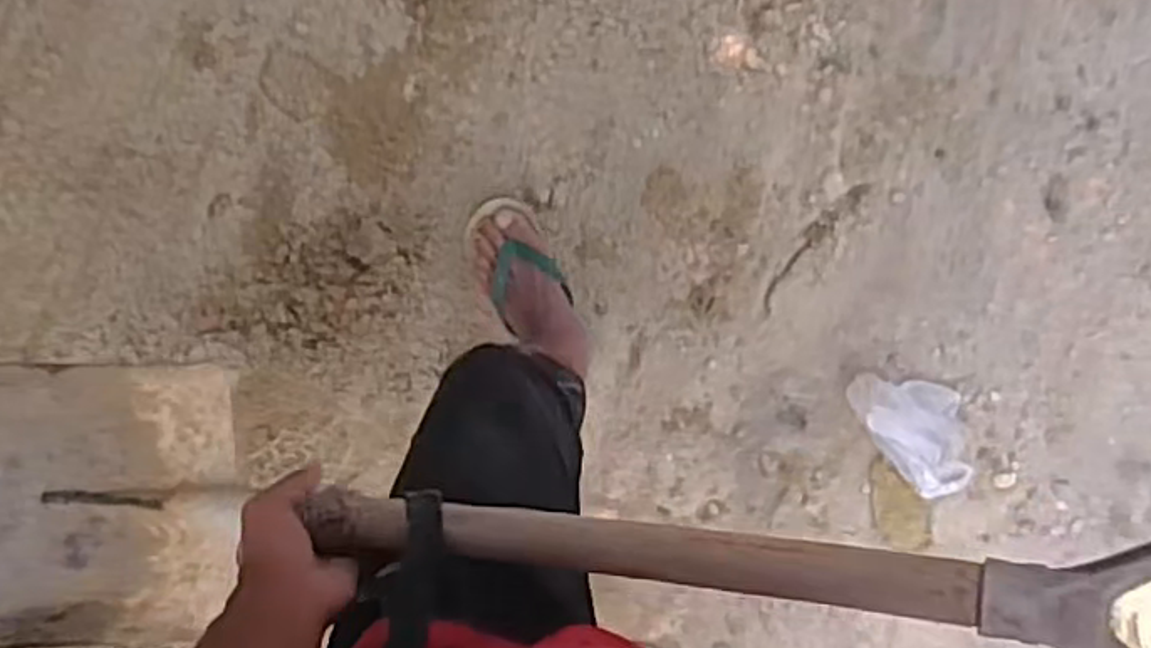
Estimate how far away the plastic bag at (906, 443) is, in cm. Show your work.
Edges: (862, 374), (939, 501)
True size ≈ 19.5 cm
Size in the image = √((939 - 862)² + (501 - 374)²) = 149 px
Focal length ≈ 1050 px
Depth = focal length × true size / size in the image = 1050 × 19.5 / 149 = 137.4 cm
